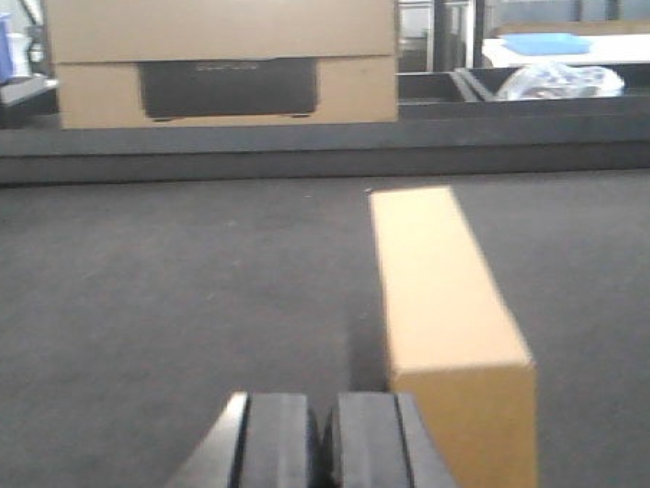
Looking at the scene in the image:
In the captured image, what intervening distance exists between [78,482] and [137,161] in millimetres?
595

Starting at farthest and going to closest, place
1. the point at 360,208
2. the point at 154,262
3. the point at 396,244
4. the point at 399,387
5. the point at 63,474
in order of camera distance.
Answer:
1. the point at 360,208
2. the point at 154,262
3. the point at 63,474
4. the point at 396,244
5. the point at 399,387

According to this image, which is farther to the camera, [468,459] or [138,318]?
[138,318]

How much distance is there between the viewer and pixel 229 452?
107mm

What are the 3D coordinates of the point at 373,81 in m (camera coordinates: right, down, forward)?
(0.064, -0.216, 0.947)

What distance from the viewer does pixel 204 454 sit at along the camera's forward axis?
4.22 inches

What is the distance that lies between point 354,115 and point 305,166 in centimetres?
9.5

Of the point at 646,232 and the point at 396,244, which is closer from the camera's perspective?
the point at 396,244

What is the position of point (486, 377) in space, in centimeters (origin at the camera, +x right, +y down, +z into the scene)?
(6.1, 5.1, 27.4)

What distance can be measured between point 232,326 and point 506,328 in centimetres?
34.3

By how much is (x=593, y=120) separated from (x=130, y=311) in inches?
25.58

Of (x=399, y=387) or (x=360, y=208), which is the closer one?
(x=399, y=387)

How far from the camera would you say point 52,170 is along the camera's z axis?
0.96 meters

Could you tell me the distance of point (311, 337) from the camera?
581mm

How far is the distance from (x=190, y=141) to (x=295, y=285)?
1.184 feet

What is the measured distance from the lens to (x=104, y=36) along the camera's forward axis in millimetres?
914

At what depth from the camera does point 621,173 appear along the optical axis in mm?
952

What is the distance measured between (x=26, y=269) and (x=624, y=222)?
0.64 m

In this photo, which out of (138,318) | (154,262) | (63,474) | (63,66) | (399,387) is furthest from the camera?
(63,66)

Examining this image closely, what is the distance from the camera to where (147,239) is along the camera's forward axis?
785mm

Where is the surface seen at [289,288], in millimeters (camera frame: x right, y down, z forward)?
(-33, 42, 664)

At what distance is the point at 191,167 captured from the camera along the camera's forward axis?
962 millimetres

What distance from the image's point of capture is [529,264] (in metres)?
0.70
